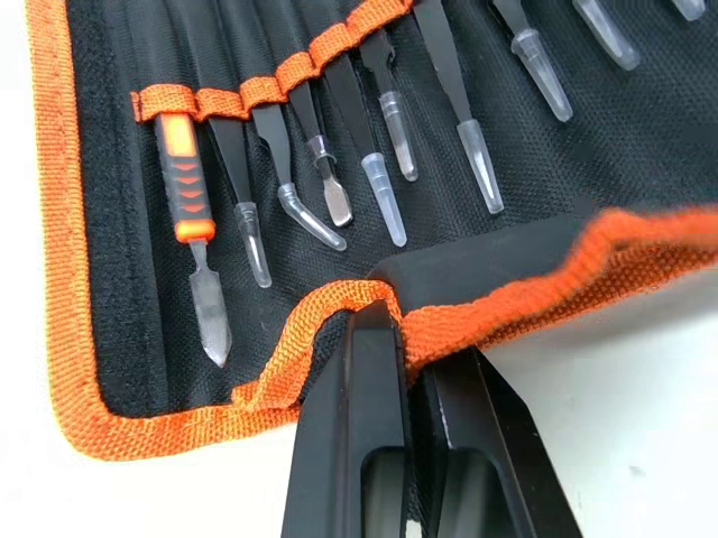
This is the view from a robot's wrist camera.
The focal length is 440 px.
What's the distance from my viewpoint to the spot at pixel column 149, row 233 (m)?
0.119 m.
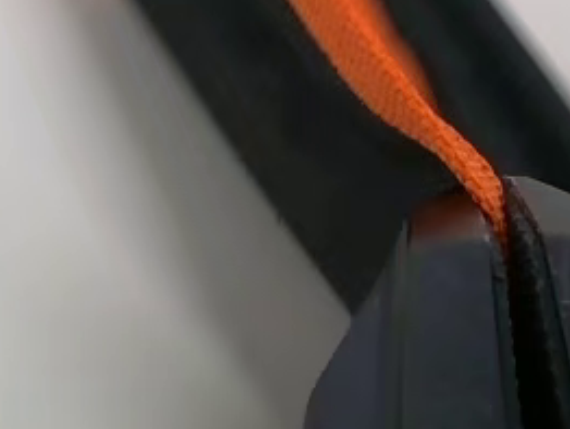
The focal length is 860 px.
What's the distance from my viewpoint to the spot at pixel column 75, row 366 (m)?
0.146 m.
